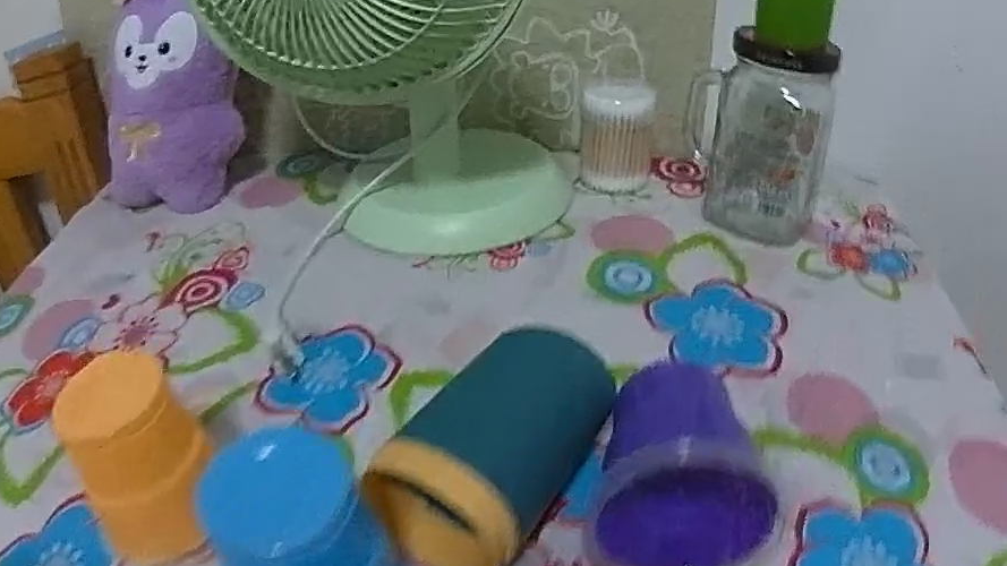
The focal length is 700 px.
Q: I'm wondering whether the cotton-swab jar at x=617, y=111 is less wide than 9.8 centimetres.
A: Yes.
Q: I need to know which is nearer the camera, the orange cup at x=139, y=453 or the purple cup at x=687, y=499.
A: orange cup
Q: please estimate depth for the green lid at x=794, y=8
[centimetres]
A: 35.9
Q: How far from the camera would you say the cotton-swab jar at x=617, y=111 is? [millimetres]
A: 468
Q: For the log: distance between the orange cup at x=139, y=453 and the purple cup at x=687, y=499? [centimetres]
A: 22.0
